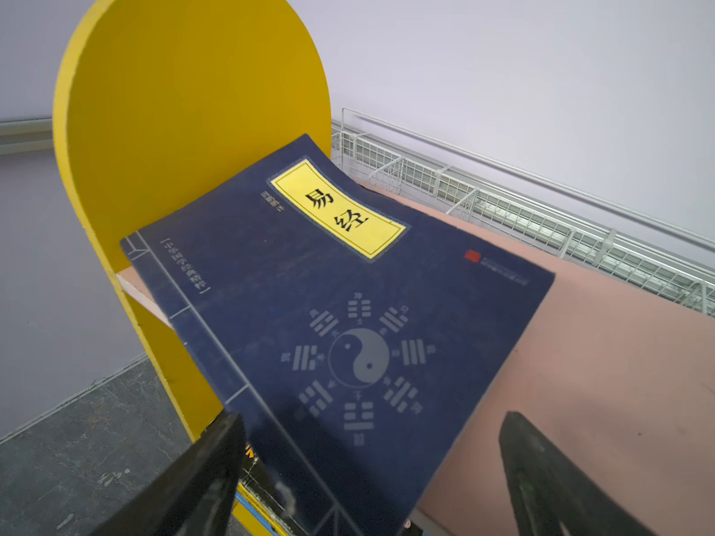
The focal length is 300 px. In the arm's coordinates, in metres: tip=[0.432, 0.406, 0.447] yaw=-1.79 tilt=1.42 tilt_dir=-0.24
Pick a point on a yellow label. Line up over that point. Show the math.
Yellow label: pixel (362, 228)
Going straight down, the gripper lands at: (364, 448)
Error right in the picture ≈ -0.003 m
Error up in the picture ≈ 0.105 m
Picture right, in the arm's axes = (cos(yaw), sin(yaw)) = (cos(-1.79), sin(-1.79)) = (-0.217, -0.976)
Picture up, in the arm's axes = (-sin(yaw), cos(yaw)) = (0.976, -0.217)
Move = error right × picture right + error up × picture up = -0.003 × (-0.217, -0.976) + 0.105 × (0.976, -0.217) = (0.103, -0.020) m
New position = tip + move = (0.432, 0.406) + (0.103, -0.020) = (0.535, 0.386) m
Length of the move = √(0.103² + (-0.020)²) = 0.105 m
Already lined up (within 0.02 m)? 0.105 ≥ 0.02, so no
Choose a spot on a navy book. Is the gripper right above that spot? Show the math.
Navy book: pixel (350, 317)
Going straight down, the gripper lands at: (364, 448)
Error right in the picture ≈ -0.007 m
Error up in the picture ≈ 0.049 m
Picture right, in the arm's axes = (cos(yaw), sin(yaw)) = (cos(-1.79), sin(-1.79)) = (-0.217, -0.976)
Picture up, in the arm's axes = (-sin(yaw), cos(yaw)) = (0.976, -0.217)
Move = error right × picture right + error up × picture up = -0.007 × (-0.217, -0.976) + 0.049 × (0.976, -0.217) = (0.049, -0.004) m
New position = tip + move = (0.432, 0.406) + (0.049, -0.004) = (0.481, 0.402) m
Length of the move = √(0.049² + (-0.004)²) = 0.049 m
Lined up (within 0.02 m)? 0.049 ≥ 0.02, so no
